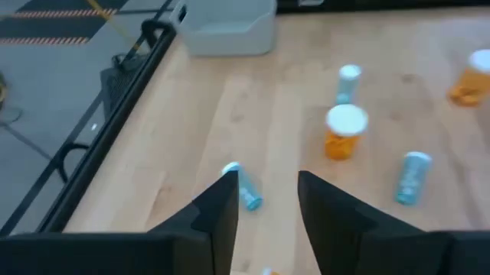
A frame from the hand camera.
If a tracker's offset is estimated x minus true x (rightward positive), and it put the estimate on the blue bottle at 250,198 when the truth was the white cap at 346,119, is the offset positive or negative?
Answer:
negative
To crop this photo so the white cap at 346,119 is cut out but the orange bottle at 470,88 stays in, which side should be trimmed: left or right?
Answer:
left
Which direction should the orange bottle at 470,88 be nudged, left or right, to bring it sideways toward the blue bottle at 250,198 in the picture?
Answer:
left
